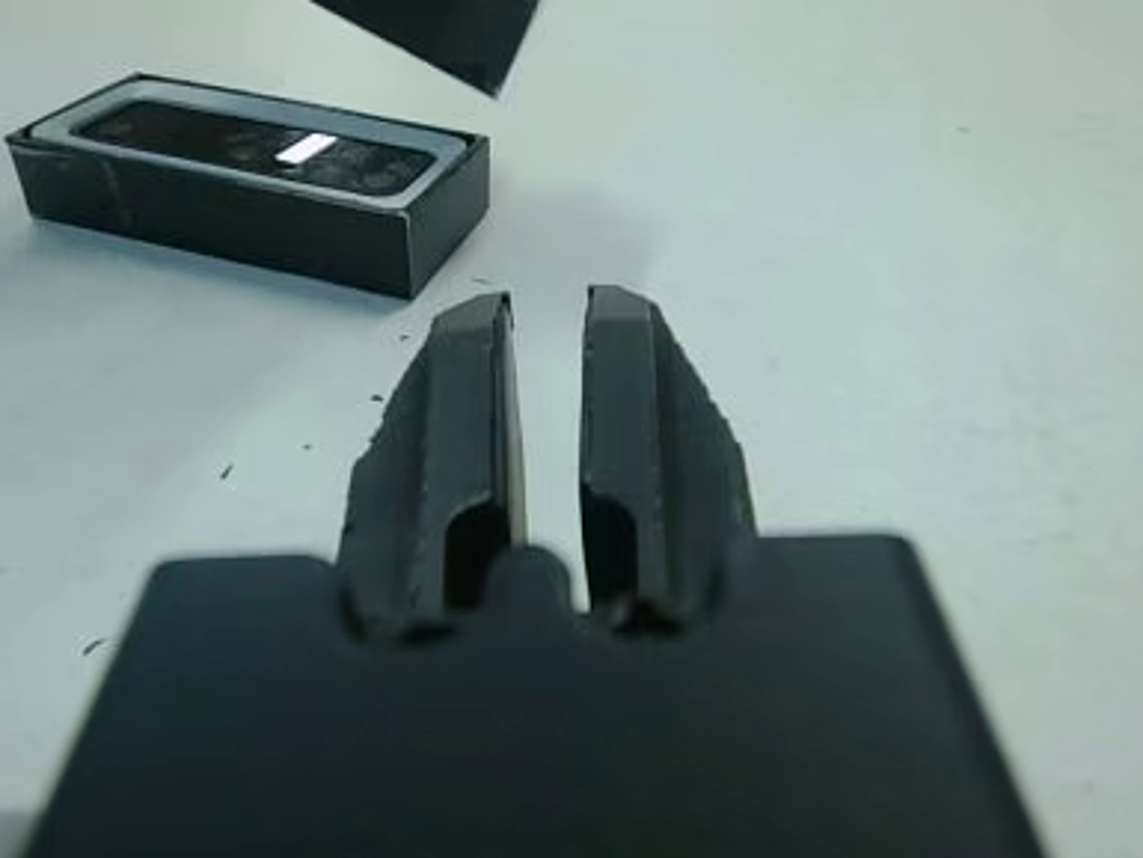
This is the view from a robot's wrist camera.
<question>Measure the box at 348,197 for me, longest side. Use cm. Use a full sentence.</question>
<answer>Lengthwise, the box at 348,197 comes in at around 11.8cm.</answer>
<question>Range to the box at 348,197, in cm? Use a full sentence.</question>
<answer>Along the camera's viewing axis, the box at 348,197 is 20.2cm out.</answer>
